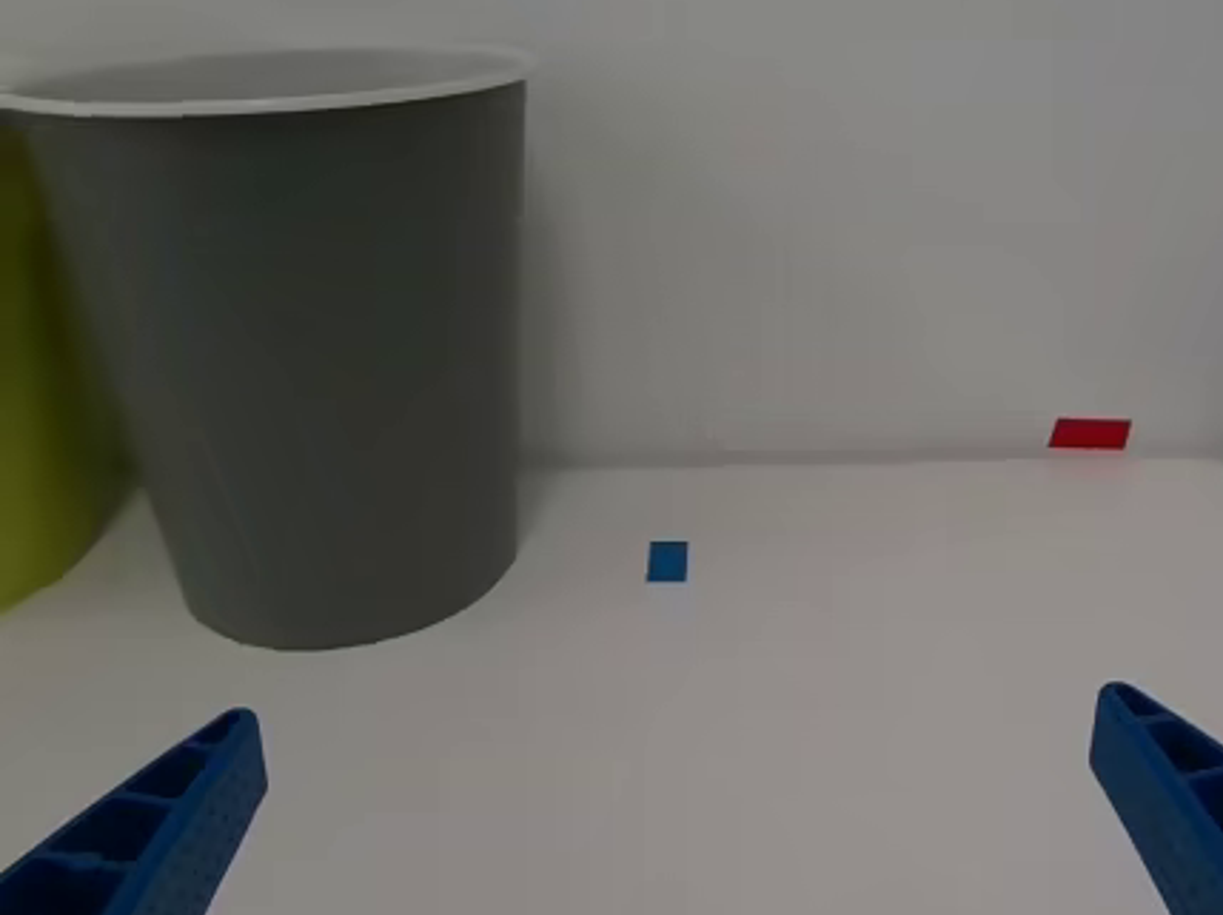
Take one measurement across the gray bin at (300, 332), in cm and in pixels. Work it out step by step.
Actual size ≈ 16.8 cm
Opposite edges: (95, 350), (517, 350)
Apparent size = 517 - 95 = 422 px
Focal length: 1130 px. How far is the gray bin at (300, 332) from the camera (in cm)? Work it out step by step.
Depth = focal length × actual size / apparent size = 1130 × 16.8 / 422 = 45.0 cm
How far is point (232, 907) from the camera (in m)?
0.35
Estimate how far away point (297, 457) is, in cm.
43.5
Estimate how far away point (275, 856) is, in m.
0.37
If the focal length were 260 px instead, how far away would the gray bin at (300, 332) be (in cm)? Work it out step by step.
Depth = focal length × actual size / apparent size = 260 × 16.8 / 422 = 10.4 cm
